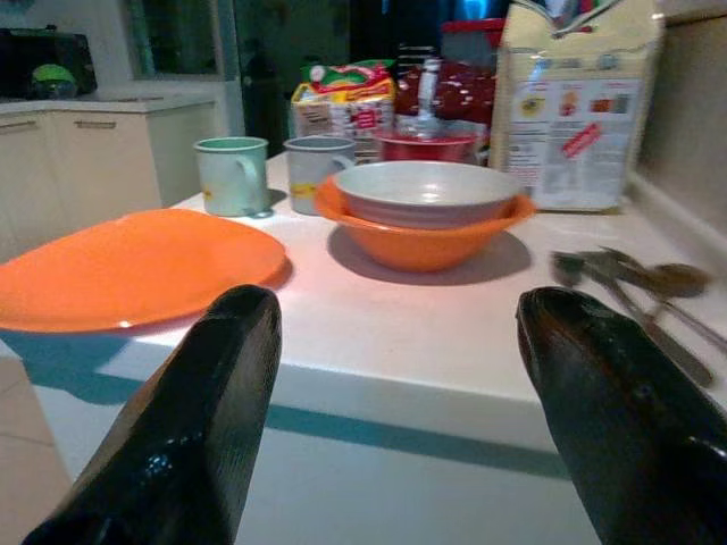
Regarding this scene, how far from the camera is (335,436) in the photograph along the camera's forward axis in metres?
0.31

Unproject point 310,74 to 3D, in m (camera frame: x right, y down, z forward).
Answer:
(-0.085, -0.305, 0.725)

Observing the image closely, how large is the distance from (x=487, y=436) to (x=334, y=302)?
14.4 centimetres

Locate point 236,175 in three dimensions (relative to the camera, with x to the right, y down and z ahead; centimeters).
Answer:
(-14.2, -10.2, 51.1)

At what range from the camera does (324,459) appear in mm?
323

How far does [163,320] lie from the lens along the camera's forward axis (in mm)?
310

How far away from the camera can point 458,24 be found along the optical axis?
643mm

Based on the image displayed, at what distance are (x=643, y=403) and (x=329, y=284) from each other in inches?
12.60

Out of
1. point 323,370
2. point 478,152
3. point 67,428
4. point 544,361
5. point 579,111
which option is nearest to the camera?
point 544,361

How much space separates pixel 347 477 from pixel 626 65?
0.47 metres

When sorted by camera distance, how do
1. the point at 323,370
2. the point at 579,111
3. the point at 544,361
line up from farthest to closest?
the point at 579,111 → the point at 323,370 → the point at 544,361

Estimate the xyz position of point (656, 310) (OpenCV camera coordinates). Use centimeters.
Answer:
(20.6, 3.1, 32.3)

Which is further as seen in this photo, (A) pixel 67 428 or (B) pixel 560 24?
(B) pixel 560 24

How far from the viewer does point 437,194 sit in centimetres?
45.5

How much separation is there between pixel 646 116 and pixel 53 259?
0.64 m

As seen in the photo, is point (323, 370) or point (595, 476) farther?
point (323, 370)

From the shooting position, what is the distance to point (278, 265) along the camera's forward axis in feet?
1.21

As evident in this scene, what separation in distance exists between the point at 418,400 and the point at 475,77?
1.550 feet

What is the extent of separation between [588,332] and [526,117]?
0.48 meters

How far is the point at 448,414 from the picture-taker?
26.1 cm

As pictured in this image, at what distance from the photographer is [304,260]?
1.372ft

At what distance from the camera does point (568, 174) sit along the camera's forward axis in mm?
519
